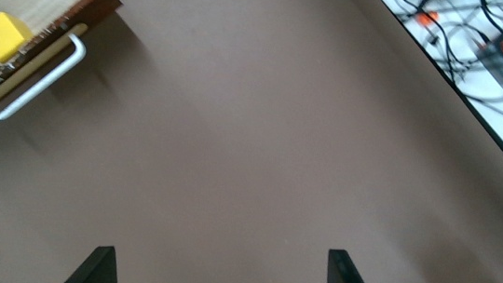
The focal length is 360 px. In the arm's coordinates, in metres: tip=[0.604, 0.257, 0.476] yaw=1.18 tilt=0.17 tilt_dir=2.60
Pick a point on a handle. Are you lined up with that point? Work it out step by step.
Handle: pixel (37, 84)
Going straight down, the gripper lands at: (234, 173)
Offset right in the picture ≈ -0.267 m
Offset up in the picture ≈ 0.138 m
Picture right, in the arm's axes = (cos(yaw), sin(yaw)) = (cos(1.18), sin(1.18)) = (0.381, 0.925)
Picture up, in the arm's axes = (-sin(yaw), cos(yaw)) = (-0.925, 0.381)
Move = offset right × picture right + offset up × picture up = -0.267 × (0.381, 0.925) + 0.138 × (-0.925, 0.381) = (-0.229, -0.194) m
Target = tip + move = (0.604, 0.257) + (-0.229, -0.194) = (0.375, 0.063) m
Length of the move = √((-0.229)² + (-0.194)²) = 0.300 m
Lined up (within 0.02 m)? 0.300 ≥ 0.02, so no
